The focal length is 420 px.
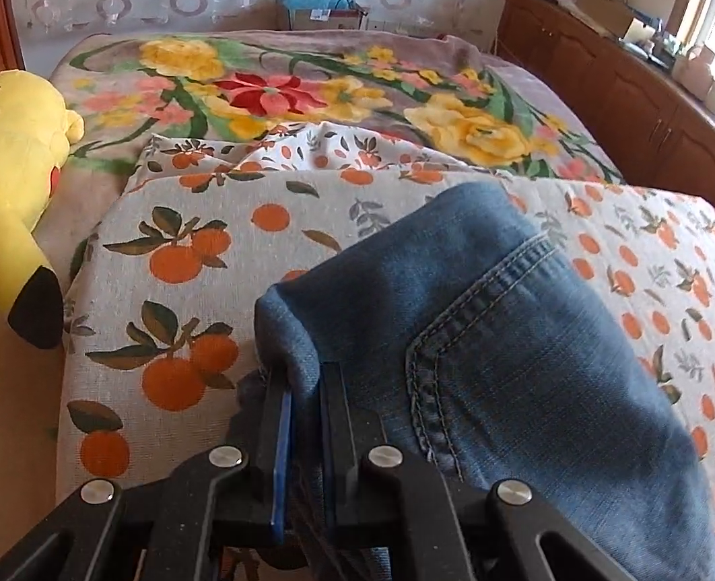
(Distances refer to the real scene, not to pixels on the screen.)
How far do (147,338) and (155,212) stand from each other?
0.077 m

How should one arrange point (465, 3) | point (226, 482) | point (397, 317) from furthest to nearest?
point (465, 3) → point (397, 317) → point (226, 482)

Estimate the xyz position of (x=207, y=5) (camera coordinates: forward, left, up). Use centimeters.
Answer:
(133.7, 58.3, 117.3)

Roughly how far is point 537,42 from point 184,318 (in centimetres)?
203.1

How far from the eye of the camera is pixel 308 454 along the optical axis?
107 millimetres

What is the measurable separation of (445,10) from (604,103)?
0.843m

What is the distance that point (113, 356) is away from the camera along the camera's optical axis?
15.1 cm

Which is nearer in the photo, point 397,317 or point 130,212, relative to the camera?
point 397,317

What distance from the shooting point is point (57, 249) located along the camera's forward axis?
1.244 ft

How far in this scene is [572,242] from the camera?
0.856ft

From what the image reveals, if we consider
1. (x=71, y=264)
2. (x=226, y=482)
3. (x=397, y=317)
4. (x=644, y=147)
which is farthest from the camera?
(x=644, y=147)

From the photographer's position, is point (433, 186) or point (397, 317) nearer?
point (397, 317)

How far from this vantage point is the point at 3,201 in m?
0.294

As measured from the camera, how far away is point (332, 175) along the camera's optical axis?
0.243 meters

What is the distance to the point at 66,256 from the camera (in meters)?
0.380

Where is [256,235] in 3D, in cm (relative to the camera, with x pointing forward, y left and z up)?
(20.4, 5.1, 2.7)

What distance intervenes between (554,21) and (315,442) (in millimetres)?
2023

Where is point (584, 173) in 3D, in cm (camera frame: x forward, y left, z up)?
(88.3, -56.3, 27.5)

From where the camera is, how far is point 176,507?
6.1 centimetres

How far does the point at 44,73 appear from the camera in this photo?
49.59 inches

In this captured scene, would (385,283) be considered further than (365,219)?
No

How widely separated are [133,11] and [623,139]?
2.018 meters

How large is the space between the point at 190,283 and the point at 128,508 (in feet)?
0.425
